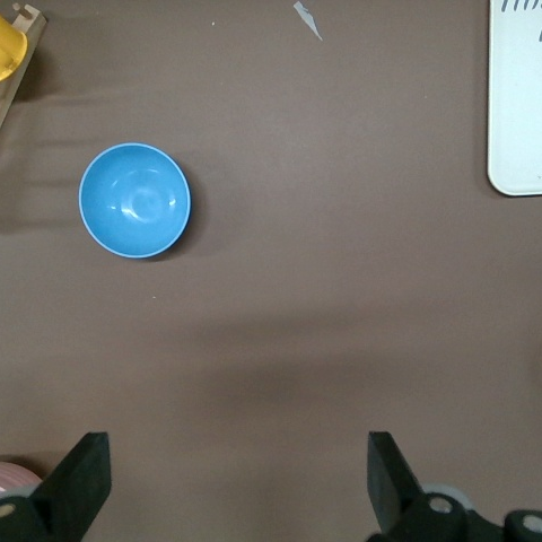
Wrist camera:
### Where does the blue bowl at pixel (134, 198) sit, left or right, with respect to the gripper? Return JSON.
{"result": "left"}

### Using the camera on the wrist, should the hand be nudged up or down to point right at the blue bowl? Return JSON.
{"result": "up"}

### In gripper-forward terms, how far away is the blue bowl from the tips (metres)? Return JSON.
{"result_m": 0.401}

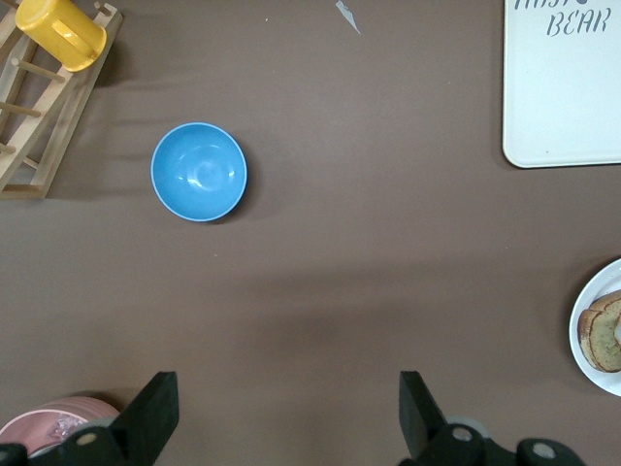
### Where does the blue bowl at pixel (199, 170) sit, left or right, with respect to the gripper? Return JSON.
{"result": "left"}

### Using the camera on the wrist, should the hand be nudged up or down to point right at the blue bowl? Return JSON.
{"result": "up"}

### In gripper-forward terms, how far away is the blue bowl from the tips (metres)? Return JSON.
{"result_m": 0.400}

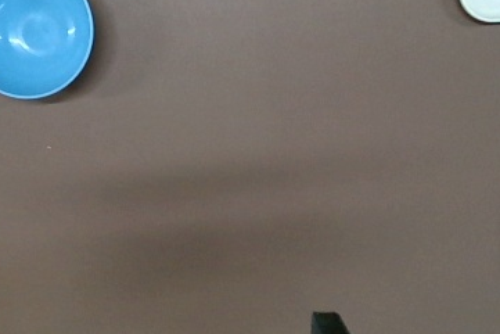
### Where does the blue bowl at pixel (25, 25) sit, left or right, with respect to the gripper? Return JSON.
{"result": "left"}

### Using the camera on the wrist, should the hand be nudged up or down to point right at the blue bowl? Return JSON.
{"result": "up"}

### In gripper-forward terms, how far away is the blue bowl from the tips (metres)? Return JSON.
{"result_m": 0.401}

